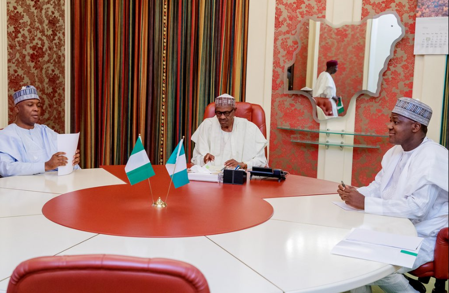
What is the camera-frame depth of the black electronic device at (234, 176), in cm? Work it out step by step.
Opposite edges: (222, 176), (246, 177)
Actual size across the line of sight ≈ 14.5 cm
Size in the image = √((246 − 222)² + (177 − 176)²) = 24 px
Focal length ≈ 410 px
Distance = focal length × actual size ÷ size in the image = 410 × 14.5 ÷ 24 = 247.7 cm
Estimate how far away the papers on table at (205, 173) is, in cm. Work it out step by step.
Opposite edges: (187, 170), (220, 172)
Actual size across the line of sight ≈ 20.7 cm
Size in the image = √((220 − 187)² + (172 − 170)²) = 33 px
Distance = focal length × actual size ÷ size in the image = 410 × 20.7 ÷ 33 = 257.2 cm
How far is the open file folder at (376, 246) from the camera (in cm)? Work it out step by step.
Opposite edges: (340, 240), (417, 254)
Actual size across the line of sight ≈ 26.6 cm
Size in the image = √((417 − 340)² + (254 − 240)²) = 78 px
Distance = focal length × actual size ÷ size in the image = 410 × 26.6 ÷ 78 = 139.8 cm
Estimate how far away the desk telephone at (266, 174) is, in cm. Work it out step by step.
Opposite edges: (249, 172), (287, 174)
Actual size across the line of sight ≈ 24.6 cm
Size in the image = √((287 − 249)² + (174 − 172)²) = 38 px
Distance = focal length × actual size ÷ size in the image = 410 × 24.6 ÷ 38 = 265.4 cm
